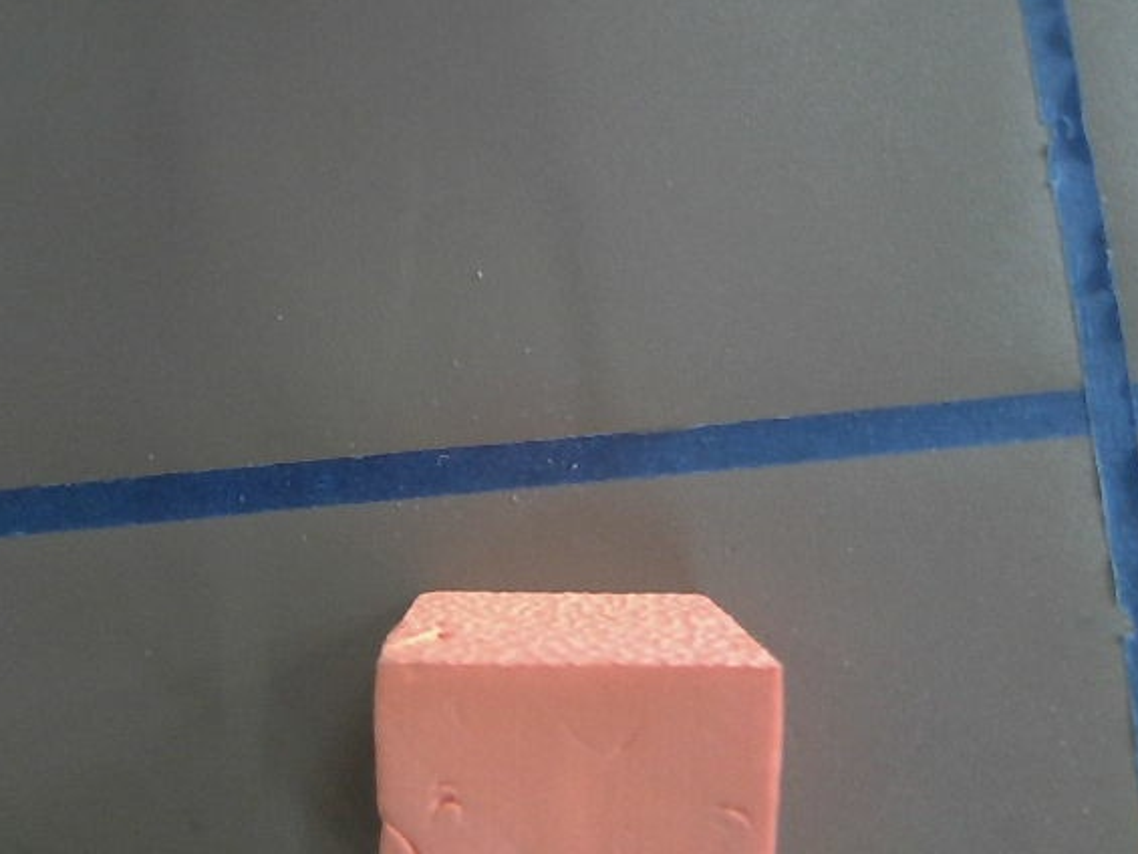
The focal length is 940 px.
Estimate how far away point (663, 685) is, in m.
0.133
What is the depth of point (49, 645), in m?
0.194
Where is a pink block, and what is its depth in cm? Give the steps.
Pixel: (571, 722)
Edge pixels: (375, 723), (782, 723)
Size in pixels = 782 - 375 = 407 px
True size ≈ 5.8 cm
Distance from the camera = focal length * true size / size in pixels = 940 * 5.8 / 407 = 13.4 cm
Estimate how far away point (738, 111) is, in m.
0.202
